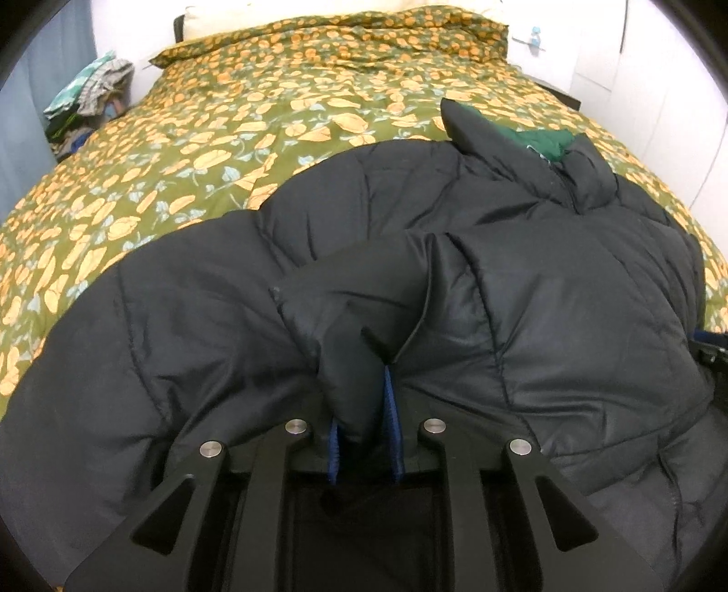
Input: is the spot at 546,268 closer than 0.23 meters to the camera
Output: Yes
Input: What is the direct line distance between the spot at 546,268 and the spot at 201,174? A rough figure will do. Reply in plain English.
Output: Roughly 0.31 meters in a straight line.
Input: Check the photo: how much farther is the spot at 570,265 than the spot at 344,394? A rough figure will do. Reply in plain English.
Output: That's about 0.04 meters.
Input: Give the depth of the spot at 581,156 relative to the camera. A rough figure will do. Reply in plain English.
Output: Somewhere near 0.21 meters.
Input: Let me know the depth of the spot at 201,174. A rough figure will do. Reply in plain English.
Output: I'd say 0.23 meters.
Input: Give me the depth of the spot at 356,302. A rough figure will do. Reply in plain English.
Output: About 0.11 meters.
